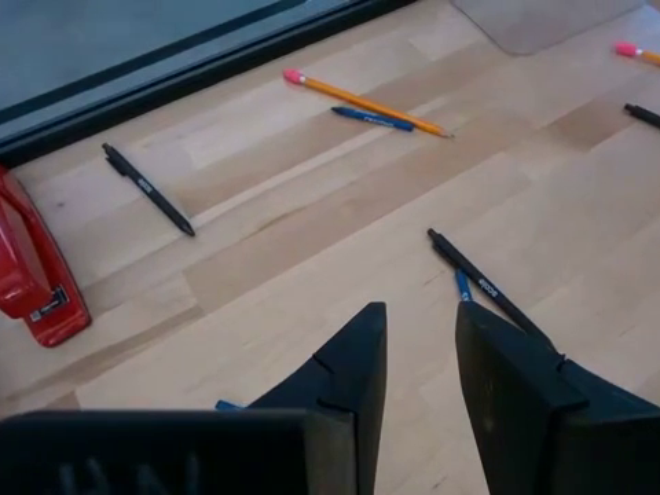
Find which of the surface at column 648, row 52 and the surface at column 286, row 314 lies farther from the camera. It would be the surface at column 648, row 52.
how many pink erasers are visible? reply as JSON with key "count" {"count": 2}
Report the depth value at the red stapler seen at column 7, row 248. The camera is 348 mm from the red stapler seen at column 7, row 248.
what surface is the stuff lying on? light wood tabletop
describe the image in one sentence A dark two-fingered gripper is over a light wood surface with scattered black and blue pens, orange pencils and a red stapler at the left edge.
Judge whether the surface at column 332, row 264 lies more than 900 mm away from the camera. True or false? false
